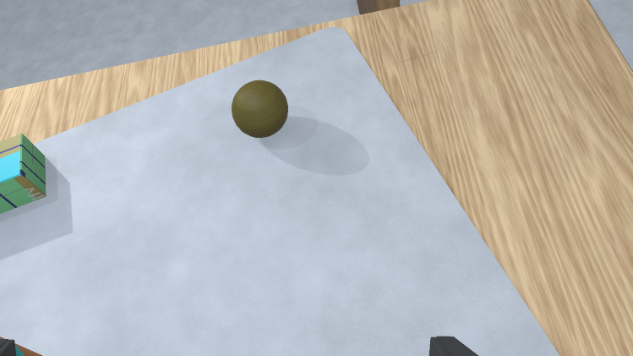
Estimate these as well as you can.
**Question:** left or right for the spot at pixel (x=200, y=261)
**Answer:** Easy: left.

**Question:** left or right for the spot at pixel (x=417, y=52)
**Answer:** Easy: right.

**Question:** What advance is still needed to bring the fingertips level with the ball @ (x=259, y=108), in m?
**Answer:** 0.213 m in the pointing direction.

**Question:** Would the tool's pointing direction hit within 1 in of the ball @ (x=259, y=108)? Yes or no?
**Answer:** No.

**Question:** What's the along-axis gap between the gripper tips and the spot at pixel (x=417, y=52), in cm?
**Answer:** The spot at pixel (x=417, y=52): 26.6 cm.

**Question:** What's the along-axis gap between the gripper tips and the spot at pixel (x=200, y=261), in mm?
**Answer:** The spot at pixel (x=200, y=261): 180 mm.

